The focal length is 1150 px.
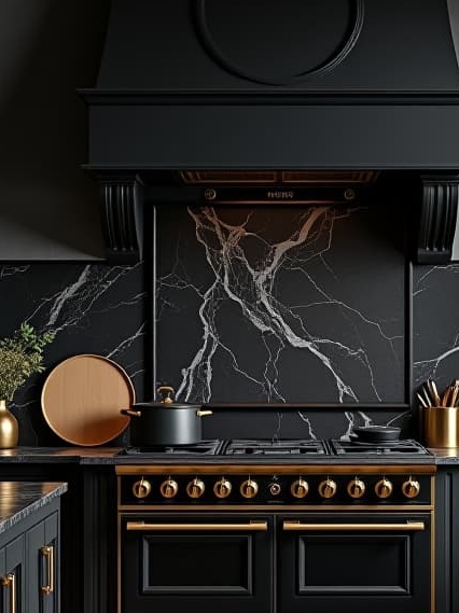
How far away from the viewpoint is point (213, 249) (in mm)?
4525

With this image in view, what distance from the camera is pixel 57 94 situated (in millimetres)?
4525

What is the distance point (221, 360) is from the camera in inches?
177

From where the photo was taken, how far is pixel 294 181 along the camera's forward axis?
4356 millimetres

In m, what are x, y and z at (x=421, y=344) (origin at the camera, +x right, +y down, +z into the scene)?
(0.76, 0.15, 4.48)

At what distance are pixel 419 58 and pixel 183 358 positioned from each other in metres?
1.44

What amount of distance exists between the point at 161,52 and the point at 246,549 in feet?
5.82

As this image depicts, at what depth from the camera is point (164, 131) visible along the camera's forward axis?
407cm

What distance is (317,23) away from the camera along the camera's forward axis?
13.6 ft

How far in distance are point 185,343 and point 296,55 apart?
3.87 feet

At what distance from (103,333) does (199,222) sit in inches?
22.7

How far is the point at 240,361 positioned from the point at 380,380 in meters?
0.56

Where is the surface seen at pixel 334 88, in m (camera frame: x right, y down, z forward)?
(0.37, -0.76, 4.04)

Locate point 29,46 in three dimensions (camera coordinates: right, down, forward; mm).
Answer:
(-772, -1003, 4526)

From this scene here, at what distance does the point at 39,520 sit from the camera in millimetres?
2922

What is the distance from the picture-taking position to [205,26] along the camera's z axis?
4131mm

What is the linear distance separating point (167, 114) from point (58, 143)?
63cm

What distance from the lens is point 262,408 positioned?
449cm
